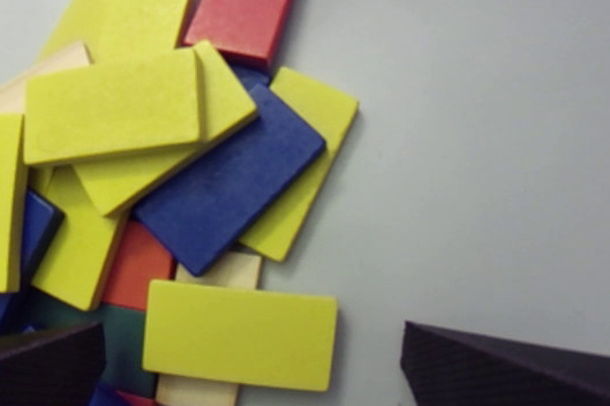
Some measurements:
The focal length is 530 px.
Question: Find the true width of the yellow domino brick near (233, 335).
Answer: Around 0.8 inches across.

